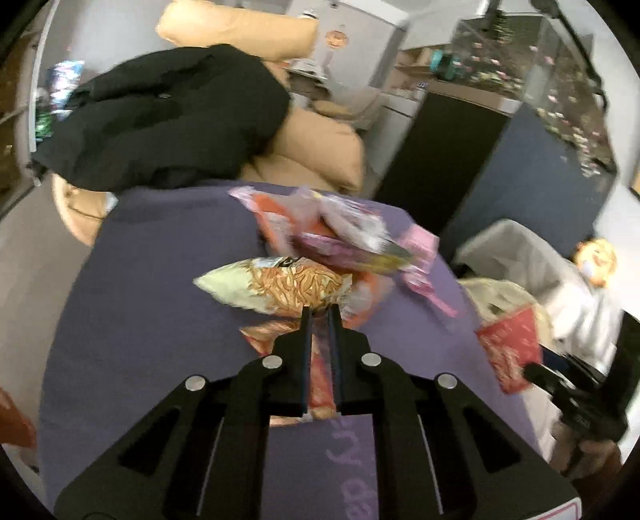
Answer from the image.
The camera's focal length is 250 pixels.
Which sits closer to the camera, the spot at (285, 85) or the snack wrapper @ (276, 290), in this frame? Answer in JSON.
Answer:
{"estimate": "snack wrapper @ (276, 290)"}
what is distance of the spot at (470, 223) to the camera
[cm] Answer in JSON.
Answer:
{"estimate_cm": 52}
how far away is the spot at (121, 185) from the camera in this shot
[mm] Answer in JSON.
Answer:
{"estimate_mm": 270}
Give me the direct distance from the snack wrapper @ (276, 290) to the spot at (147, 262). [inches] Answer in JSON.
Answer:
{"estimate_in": 6}
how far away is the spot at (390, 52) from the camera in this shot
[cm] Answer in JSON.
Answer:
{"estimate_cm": 272}
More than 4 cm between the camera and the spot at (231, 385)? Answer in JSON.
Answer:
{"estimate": true}
